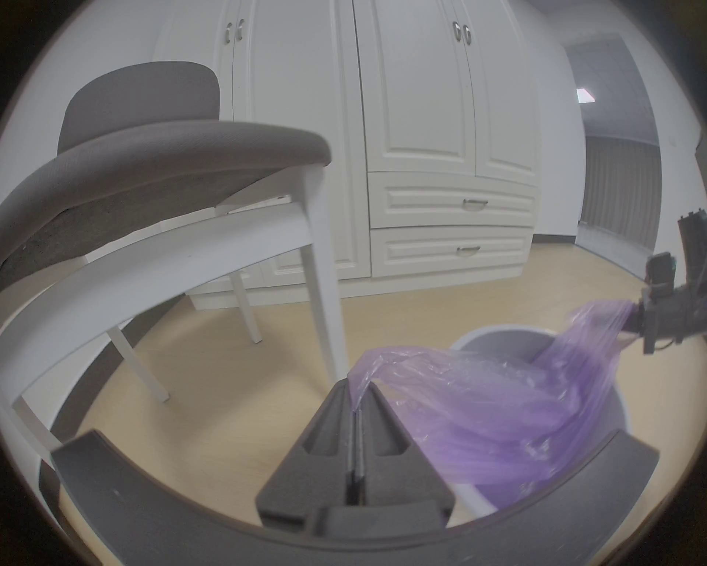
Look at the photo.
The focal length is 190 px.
range to the point at (366, 312)	0.657 m.
camera range to the point at (377, 118)	0.461 m.
nearest to cam (the point at (351, 310)|the point at (345, 130))	The point at (345, 130).
